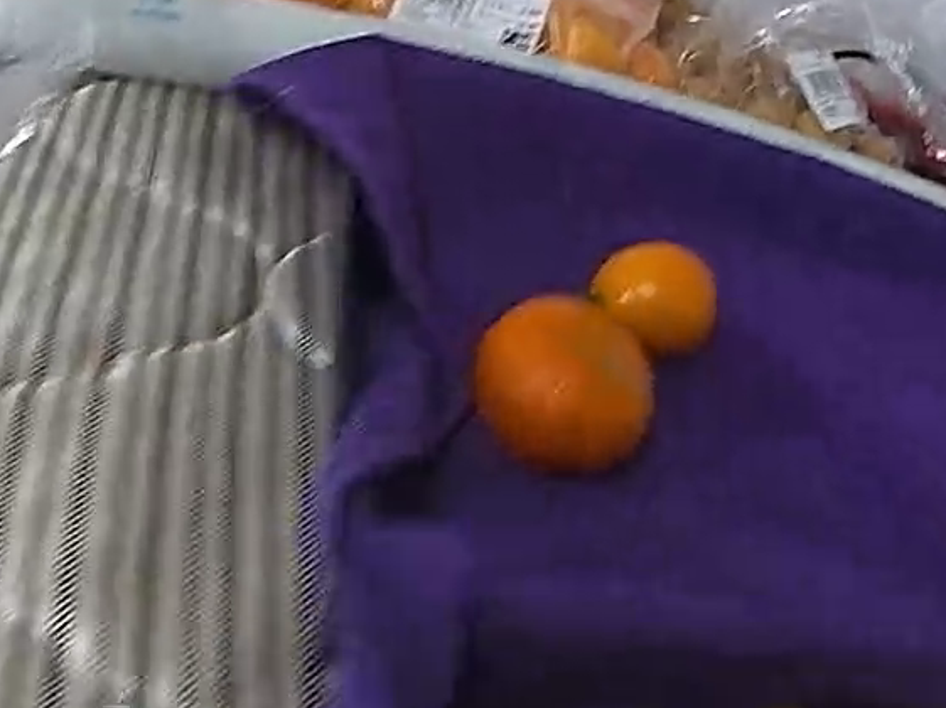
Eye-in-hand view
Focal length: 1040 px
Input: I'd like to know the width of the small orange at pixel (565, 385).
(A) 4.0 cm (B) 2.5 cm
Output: (A)
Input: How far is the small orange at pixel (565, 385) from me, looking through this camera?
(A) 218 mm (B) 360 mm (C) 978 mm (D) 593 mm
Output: (A)
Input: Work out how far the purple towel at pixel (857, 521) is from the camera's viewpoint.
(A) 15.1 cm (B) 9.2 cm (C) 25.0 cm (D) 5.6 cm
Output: (C)
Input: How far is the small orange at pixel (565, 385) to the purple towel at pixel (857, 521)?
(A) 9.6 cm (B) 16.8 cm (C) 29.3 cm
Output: (A)
